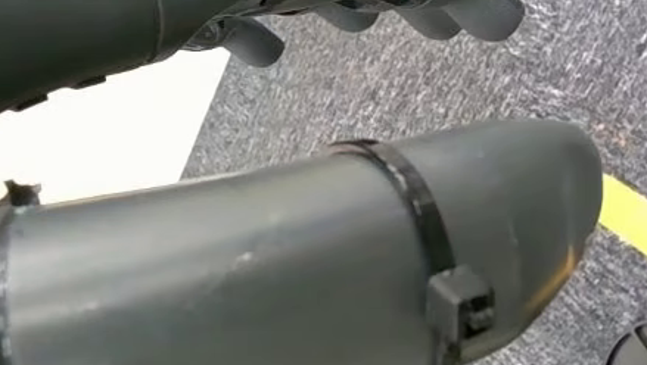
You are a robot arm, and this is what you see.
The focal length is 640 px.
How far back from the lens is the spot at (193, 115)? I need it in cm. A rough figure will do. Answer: 120
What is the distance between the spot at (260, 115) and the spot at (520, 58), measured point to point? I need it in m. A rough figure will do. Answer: 0.49
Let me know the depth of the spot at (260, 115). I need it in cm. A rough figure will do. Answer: 107
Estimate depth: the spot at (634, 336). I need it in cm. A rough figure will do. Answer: 56
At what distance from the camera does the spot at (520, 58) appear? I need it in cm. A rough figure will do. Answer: 71
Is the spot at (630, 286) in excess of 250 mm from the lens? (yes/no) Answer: yes
